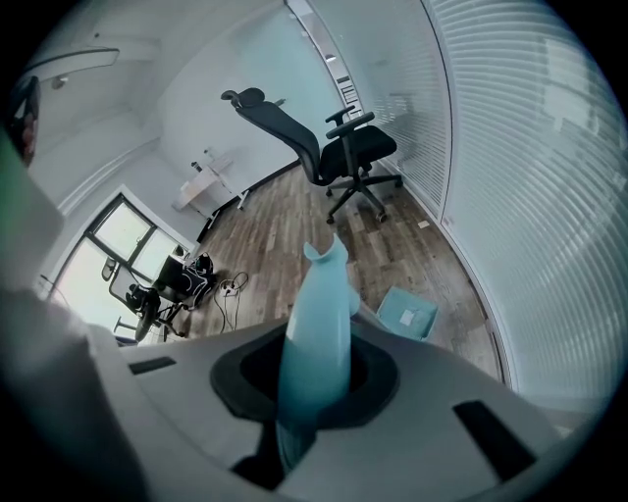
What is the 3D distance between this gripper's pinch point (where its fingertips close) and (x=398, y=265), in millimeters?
779

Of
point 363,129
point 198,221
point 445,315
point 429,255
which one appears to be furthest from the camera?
point 198,221

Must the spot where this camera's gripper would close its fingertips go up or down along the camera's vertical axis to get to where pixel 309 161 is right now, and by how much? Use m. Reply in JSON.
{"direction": "up", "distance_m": 0.541}

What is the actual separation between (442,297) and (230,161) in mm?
3157

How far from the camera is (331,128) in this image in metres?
1.943

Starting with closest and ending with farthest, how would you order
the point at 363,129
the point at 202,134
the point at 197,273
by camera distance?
the point at 363,129
the point at 197,273
the point at 202,134

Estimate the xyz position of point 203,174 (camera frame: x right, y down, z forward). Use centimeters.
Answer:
(-168.5, -109.6, 179.9)

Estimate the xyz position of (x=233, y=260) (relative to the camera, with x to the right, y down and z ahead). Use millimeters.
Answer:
(-927, 163, 1550)

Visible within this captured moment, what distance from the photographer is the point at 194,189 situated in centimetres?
195.0

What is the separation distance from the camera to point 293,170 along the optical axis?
2396mm

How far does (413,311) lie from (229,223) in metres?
2.695

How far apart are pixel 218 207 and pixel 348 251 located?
127.64 inches

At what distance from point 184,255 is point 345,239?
114.25 inches

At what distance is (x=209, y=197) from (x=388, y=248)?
3473 mm

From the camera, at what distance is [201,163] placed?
2139 millimetres

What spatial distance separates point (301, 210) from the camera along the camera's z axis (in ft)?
4.915

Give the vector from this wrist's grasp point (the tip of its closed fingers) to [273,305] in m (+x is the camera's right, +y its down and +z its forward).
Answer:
(-0.280, 0.361, 0.858)

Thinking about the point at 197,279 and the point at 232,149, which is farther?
the point at 232,149

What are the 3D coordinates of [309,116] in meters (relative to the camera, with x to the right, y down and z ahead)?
(-0.074, -1.941, 1.780)

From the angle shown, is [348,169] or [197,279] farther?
[197,279]

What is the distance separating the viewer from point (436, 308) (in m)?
0.522

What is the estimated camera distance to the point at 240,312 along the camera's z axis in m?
1.050

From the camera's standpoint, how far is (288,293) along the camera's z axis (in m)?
0.969

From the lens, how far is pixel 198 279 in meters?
1.356

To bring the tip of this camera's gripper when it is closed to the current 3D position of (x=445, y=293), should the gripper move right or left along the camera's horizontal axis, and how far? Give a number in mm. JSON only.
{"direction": "right", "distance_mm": 615}

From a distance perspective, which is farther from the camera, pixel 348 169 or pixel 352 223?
pixel 352 223

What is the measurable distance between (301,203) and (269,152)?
1.432 m
